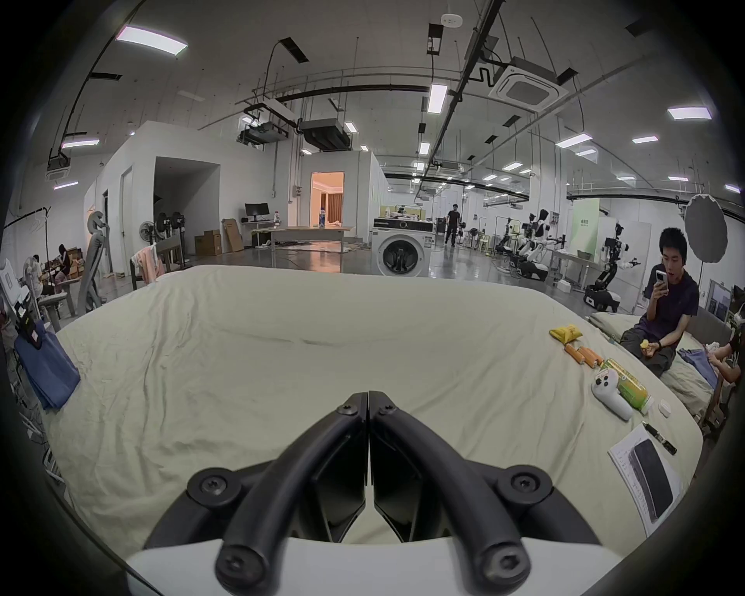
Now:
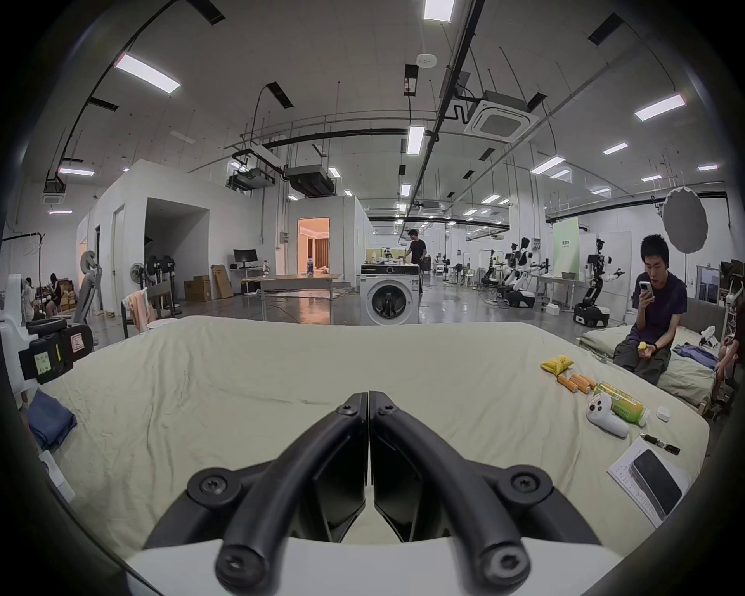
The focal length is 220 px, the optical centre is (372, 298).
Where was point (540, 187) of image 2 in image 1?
[564, 162]
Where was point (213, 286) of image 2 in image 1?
[224, 240]
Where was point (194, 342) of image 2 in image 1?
[200, 288]
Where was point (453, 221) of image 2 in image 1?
[472, 185]
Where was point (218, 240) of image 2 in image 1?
[229, 195]
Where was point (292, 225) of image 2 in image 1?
[305, 179]
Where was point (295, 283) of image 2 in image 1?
[306, 235]
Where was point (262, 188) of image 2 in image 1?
[274, 142]
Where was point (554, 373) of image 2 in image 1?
[562, 341]
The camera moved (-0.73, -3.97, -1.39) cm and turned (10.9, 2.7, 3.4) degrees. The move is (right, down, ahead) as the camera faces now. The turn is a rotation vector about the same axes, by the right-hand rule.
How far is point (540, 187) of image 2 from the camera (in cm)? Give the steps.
In image 1: (564, 162)
Lens distortion: too large to triangulate
Depth by eye ≈ 525.9 cm
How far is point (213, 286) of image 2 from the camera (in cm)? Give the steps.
In image 1: (224, 240)
Lens distortion: too large to triangulate
Depth by eye ≈ 468.7 cm
